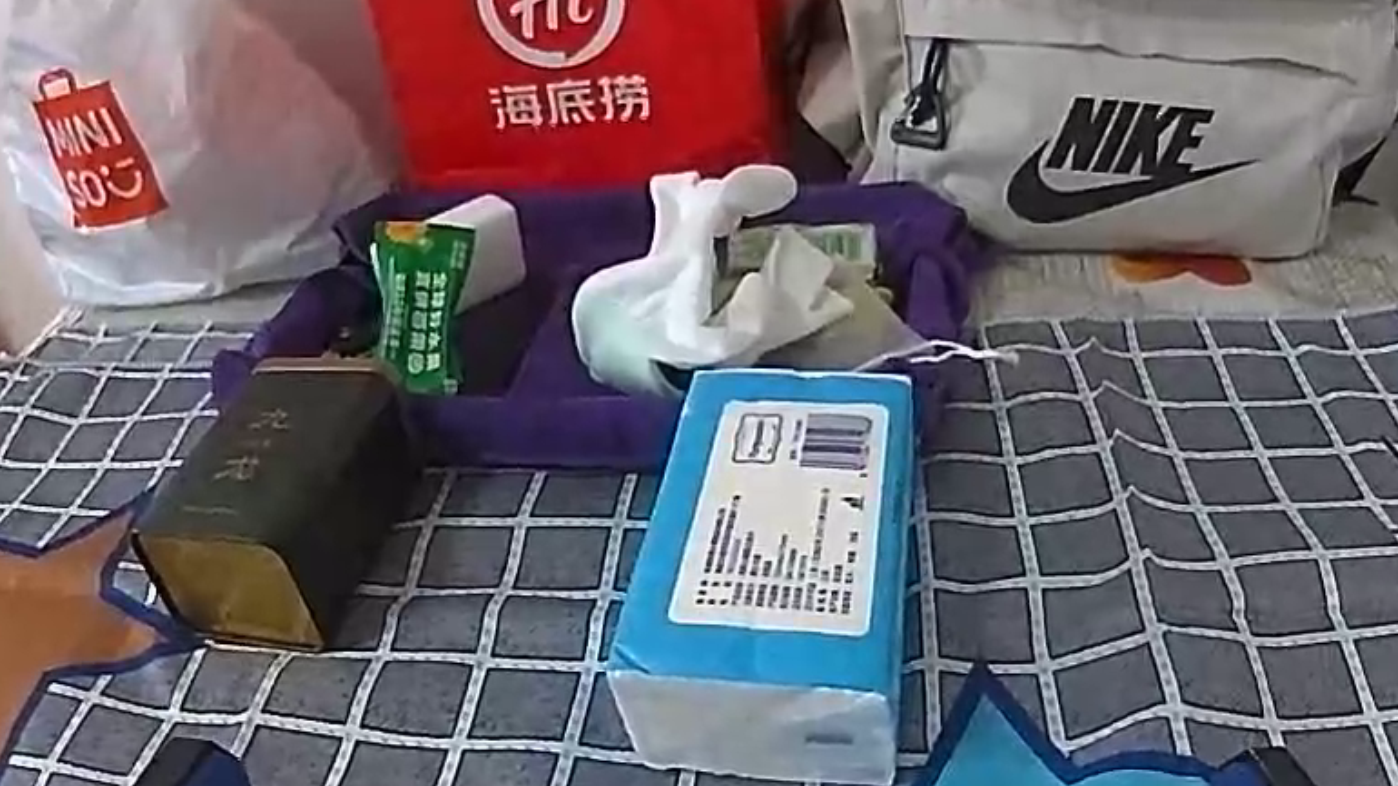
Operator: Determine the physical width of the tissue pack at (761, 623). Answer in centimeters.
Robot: Maybe 9.0 centimeters.
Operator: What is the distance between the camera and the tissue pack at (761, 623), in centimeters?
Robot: Roughly 34.7 centimeters from the viewpoint.
